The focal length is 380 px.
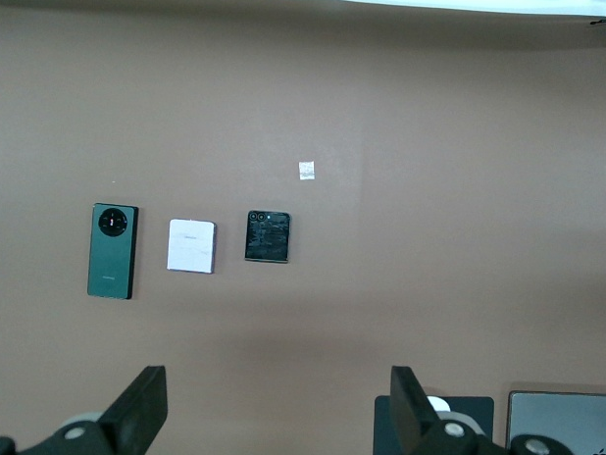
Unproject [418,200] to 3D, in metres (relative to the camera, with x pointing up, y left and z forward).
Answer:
(0.045, -0.194, 0.639)

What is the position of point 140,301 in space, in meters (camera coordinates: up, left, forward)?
(-0.126, 0.277, 0.645)

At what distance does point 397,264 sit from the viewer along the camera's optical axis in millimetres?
643

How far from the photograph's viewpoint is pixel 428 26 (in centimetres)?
62.9

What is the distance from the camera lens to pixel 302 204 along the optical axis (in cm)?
63.9

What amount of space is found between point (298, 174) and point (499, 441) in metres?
0.58

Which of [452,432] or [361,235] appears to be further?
[361,235]

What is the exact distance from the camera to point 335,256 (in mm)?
642

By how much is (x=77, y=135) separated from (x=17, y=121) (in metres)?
0.10

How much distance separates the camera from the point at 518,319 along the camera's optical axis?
2.118 ft

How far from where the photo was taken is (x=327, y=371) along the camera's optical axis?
2.124ft

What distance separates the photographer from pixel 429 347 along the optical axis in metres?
0.65

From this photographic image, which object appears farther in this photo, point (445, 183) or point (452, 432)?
point (445, 183)

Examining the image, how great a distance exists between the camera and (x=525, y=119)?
635 mm

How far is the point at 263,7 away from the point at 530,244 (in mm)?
600

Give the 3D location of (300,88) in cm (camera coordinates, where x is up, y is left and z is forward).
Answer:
(23.0, 0.4, 63.2)

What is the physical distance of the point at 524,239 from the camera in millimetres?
641

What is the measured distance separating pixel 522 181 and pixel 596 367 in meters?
0.35

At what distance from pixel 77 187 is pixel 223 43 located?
0.34 m

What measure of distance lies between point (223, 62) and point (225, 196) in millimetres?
223
